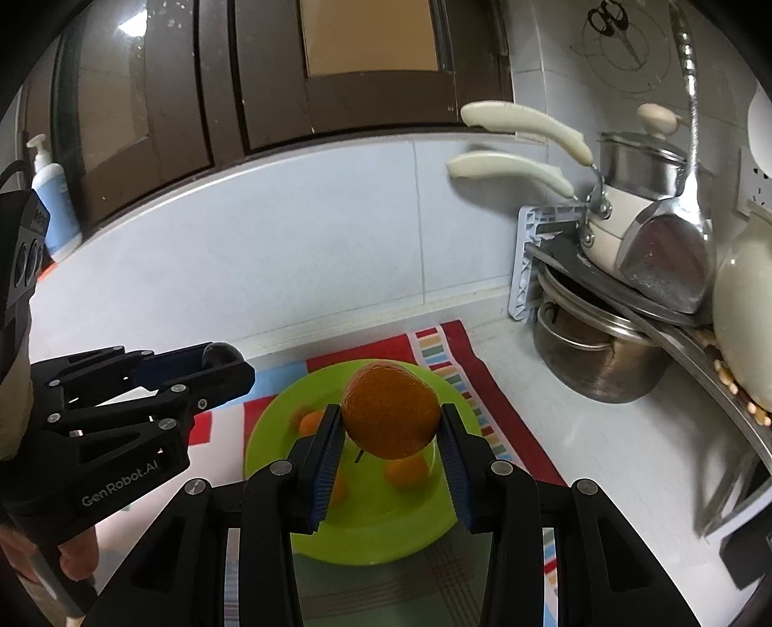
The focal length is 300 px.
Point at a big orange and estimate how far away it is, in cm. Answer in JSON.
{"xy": [391, 410], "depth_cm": 10.2}
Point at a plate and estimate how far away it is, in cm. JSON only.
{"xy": [386, 539], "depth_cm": 18.5}
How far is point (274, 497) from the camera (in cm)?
6.2
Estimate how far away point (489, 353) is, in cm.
35.9
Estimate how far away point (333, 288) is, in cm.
33.2
